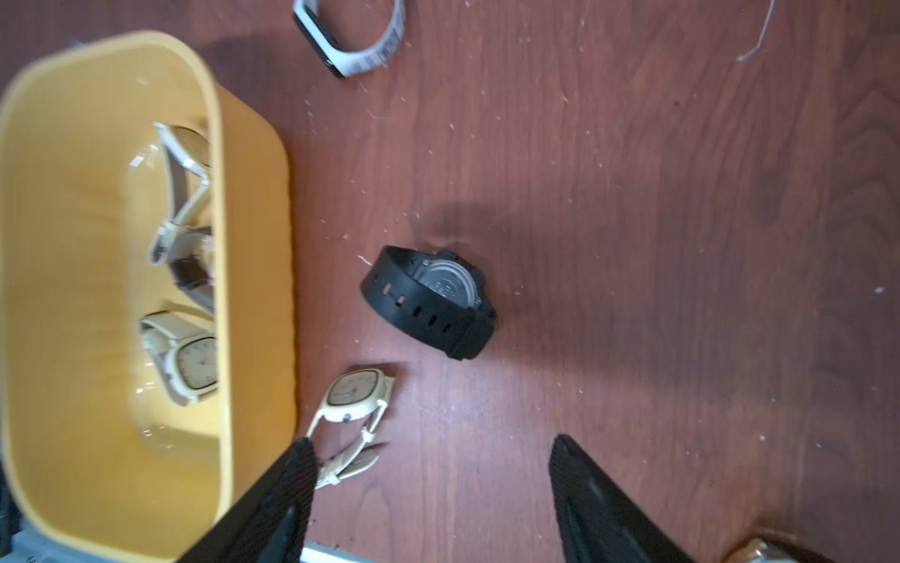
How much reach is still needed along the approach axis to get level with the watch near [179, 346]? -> 8.8 cm
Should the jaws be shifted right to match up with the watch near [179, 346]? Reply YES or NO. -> NO
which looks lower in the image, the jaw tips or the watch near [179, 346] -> the jaw tips
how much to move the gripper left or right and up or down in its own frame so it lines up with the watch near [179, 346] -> left 15.4 cm, then down 3.2 cm
